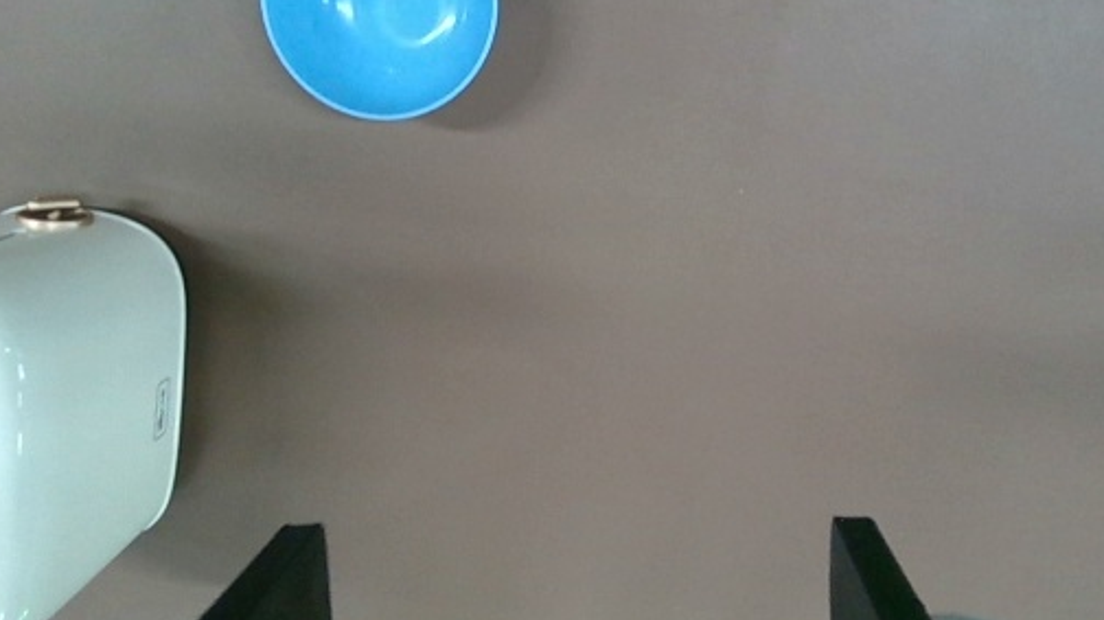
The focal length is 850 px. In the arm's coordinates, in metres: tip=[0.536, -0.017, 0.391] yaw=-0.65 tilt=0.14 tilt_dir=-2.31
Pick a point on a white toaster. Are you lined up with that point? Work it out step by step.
White toaster: at (38, 437)
Where the gripper would land: (628, 173)
Gap right in the picture: about -0.305 m
Gap up in the picture: about -0.104 m
Picture right, in the arm's axes = (cos(yaw), sin(yaw)) = (cos(-0.65), sin(-0.65)) = (0.796, -0.605)
Picture up, in the arm's axes = (-sin(yaw), cos(yaw)) = (0.605, 0.796)
Move = gap right * picture right + gap up * picture up = -0.305 * (0.796, -0.605) + (-0.104) * (0.605, 0.796) = (-0.306, 0.102) m
Target = tip + move = (0.536, -0.017) + (-0.306, 0.102) = (0.230, 0.085) m
Distance to move = sqrt((-0.306)^2 + 0.102^2) = 0.323 m
Lined up (within 0.02 m)? 0.323 >= 0.02, so no
